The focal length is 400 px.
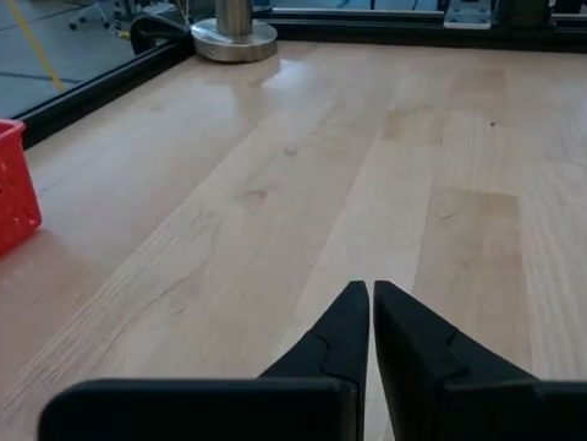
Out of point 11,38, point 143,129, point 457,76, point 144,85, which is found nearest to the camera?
point 143,129

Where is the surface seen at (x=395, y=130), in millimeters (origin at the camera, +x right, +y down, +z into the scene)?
(76, -66, 288)

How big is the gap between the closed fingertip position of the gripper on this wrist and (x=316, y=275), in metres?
0.08

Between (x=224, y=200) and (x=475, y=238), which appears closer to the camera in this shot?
(x=475, y=238)

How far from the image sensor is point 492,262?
6.98 inches

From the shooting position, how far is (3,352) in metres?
0.17

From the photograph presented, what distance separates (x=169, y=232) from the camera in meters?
0.22

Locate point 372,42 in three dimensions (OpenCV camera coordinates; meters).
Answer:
(0.092, -0.207, 0.454)

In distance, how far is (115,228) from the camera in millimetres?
227

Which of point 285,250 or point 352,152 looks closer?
point 285,250

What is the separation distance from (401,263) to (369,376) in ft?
0.20

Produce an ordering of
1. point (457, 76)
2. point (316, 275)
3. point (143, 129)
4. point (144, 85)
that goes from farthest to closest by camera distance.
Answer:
point (144, 85), point (457, 76), point (143, 129), point (316, 275)

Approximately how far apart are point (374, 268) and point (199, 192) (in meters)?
0.12

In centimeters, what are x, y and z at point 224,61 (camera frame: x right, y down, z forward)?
(-7.4, -17.3, 44.1)

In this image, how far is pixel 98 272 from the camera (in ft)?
0.66

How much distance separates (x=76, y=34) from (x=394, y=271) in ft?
14.72

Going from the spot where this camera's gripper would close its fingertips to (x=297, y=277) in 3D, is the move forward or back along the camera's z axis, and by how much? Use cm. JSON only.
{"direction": "forward", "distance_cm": 7.6}

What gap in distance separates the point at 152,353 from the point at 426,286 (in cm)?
11.7

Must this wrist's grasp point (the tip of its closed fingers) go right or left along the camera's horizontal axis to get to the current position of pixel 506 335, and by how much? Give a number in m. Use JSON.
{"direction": "right", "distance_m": 0.064}

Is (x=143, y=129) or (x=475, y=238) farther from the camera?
(x=143, y=129)

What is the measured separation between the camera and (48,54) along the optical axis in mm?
3392

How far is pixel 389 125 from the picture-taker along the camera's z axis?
294mm

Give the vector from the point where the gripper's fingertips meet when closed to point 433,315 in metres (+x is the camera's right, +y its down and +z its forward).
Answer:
(0.009, -0.001, -0.028)

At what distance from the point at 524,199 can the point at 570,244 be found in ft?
0.13

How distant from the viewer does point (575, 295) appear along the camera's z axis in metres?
0.16

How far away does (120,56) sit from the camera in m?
3.18

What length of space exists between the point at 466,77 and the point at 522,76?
0.05m
